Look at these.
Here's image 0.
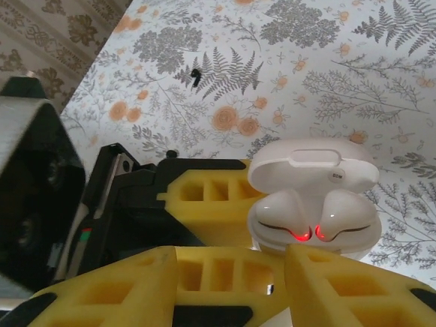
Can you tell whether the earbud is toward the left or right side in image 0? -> Right.
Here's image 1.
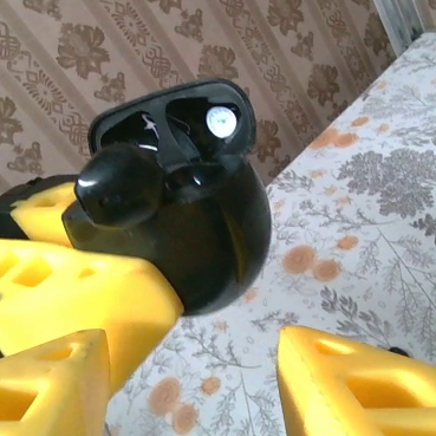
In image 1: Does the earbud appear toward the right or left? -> Left.
